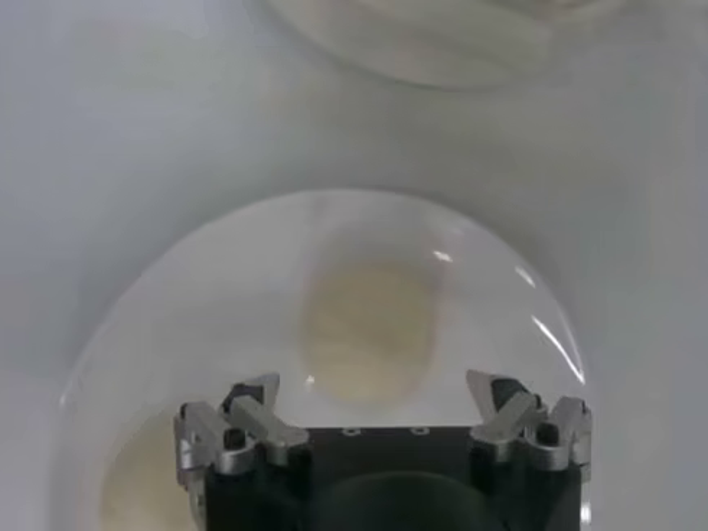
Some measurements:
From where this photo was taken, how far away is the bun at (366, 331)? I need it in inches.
10.8 inches
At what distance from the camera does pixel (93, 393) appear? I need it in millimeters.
248 millimeters
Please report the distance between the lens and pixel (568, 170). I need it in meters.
0.297 meters
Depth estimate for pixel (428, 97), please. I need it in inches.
11.1 inches
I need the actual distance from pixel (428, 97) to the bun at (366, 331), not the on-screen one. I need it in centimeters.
14.1 centimeters
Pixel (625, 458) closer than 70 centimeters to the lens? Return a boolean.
true
